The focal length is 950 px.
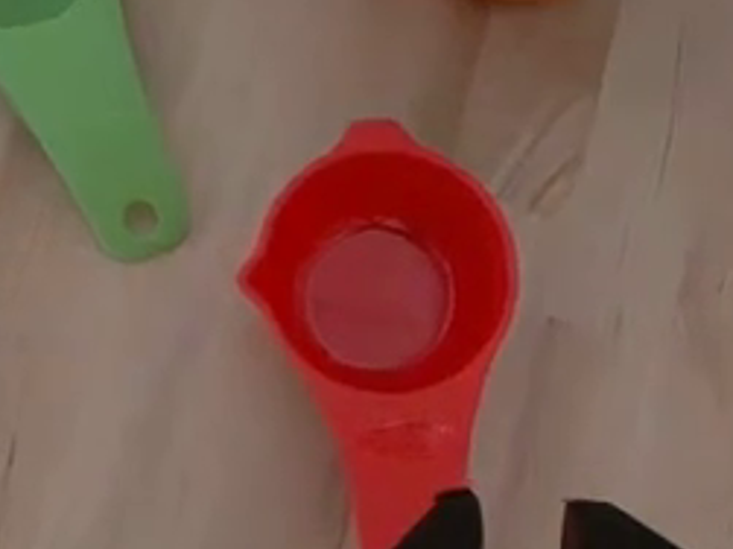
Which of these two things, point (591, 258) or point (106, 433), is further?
point (591, 258)

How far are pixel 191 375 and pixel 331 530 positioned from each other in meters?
0.068

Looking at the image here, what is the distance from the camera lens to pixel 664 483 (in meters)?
0.319

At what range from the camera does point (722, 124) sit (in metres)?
0.352

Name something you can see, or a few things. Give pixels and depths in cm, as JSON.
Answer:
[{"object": "red cup", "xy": [381, 302], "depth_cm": 31.6}]

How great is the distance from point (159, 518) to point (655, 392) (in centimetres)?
17.4

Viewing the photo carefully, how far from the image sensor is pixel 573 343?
0.327 m

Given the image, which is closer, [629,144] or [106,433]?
[106,433]

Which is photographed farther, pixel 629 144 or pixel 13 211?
pixel 629 144

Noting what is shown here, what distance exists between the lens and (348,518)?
0.305 meters

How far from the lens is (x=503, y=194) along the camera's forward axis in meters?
0.337

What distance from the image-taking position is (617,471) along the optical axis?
1.043ft

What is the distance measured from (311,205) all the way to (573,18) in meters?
0.133

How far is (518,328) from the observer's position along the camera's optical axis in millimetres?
326

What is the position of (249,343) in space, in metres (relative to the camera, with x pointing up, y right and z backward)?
(-0.023, -0.038, -0.315)

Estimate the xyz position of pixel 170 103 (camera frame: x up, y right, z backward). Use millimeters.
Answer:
(56, -64, -331)

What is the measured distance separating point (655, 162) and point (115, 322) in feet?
0.648

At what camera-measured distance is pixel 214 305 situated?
1.040ft
